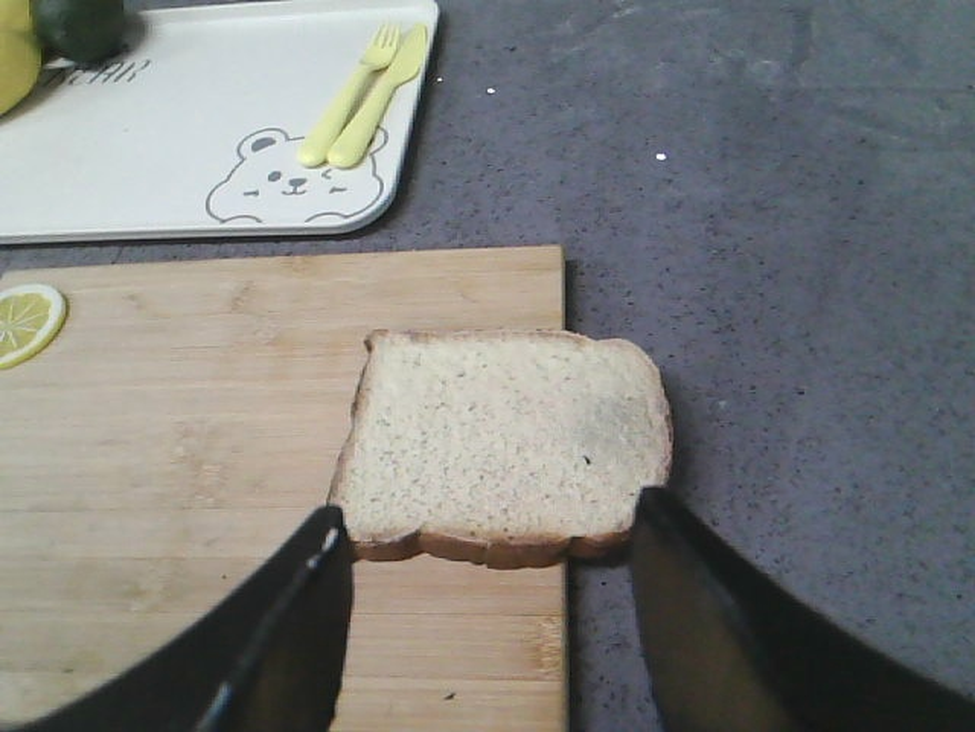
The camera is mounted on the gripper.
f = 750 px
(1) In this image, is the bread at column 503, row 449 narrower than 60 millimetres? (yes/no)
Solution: No
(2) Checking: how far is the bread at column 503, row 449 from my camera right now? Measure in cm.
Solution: About 31.1 centimetres from the camera.
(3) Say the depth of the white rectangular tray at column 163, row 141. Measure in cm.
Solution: Roughly 53.3 centimetres.
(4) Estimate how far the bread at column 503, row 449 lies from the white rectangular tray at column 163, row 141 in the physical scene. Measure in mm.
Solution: roughly 372 millimetres
